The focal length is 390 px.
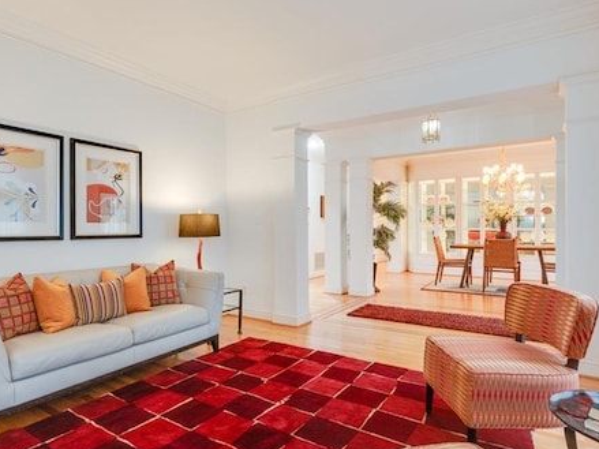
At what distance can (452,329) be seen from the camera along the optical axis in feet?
15.4

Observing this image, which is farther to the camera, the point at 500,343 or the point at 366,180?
the point at 366,180

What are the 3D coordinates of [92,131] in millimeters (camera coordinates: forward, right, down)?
(3546, -2014, -898)

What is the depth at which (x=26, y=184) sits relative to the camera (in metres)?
3.01

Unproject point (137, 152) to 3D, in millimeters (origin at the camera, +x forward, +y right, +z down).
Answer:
(3970, -1743, -772)

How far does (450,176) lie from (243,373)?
839cm

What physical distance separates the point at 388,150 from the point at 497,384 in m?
5.13

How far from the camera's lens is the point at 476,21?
3439 millimetres

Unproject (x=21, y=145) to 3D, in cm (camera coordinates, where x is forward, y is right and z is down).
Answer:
(297, -231, -65)

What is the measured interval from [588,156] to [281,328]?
3306 mm

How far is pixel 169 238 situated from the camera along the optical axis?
439 cm

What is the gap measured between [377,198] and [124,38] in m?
6.19

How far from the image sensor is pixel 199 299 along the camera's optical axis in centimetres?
357

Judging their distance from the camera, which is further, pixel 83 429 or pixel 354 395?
pixel 354 395

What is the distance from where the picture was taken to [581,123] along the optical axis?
342 cm

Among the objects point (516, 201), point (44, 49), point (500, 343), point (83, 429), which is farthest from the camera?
point (516, 201)

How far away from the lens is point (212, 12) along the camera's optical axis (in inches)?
119

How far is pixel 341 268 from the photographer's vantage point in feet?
23.2

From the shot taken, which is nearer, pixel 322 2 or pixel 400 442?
pixel 400 442

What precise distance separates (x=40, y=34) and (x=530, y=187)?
9477mm

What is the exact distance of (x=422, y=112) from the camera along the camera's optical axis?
414 centimetres

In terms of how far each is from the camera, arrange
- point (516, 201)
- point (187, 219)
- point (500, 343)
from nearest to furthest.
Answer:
1. point (500, 343)
2. point (187, 219)
3. point (516, 201)

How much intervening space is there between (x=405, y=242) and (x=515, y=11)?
299 inches
